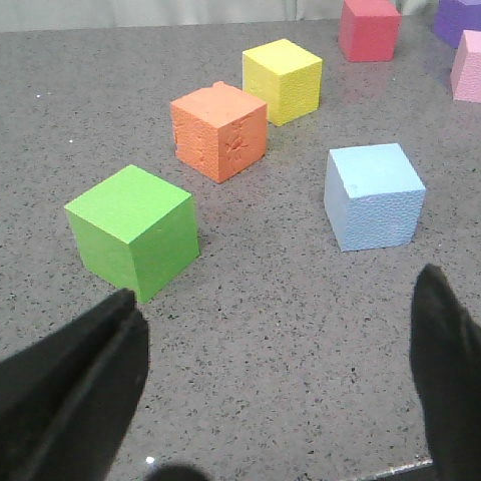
Is there more horizontal room between the green cube near column 132, row 222 and the left edge of the photo than between it and the right edge?
A: yes
B: no
B
Which side edge, left or right, would the green cube near column 132, row 222 leave the frame through if it took the longest horizontal path out?
A: left
B: right
B
